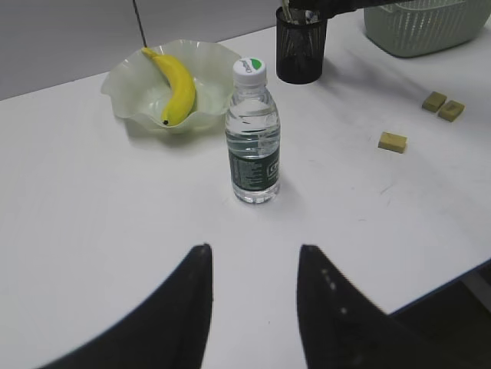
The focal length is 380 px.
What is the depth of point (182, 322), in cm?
7.8
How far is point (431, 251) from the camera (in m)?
0.397
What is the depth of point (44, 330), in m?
0.360
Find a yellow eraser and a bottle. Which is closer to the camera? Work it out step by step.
Yellow eraser: at (394, 142), depth ≈ 49.6 cm
Bottle: at (253, 119), depth ≈ 36.8 cm
Depths: 36.8 < 49.6
Closer: bottle
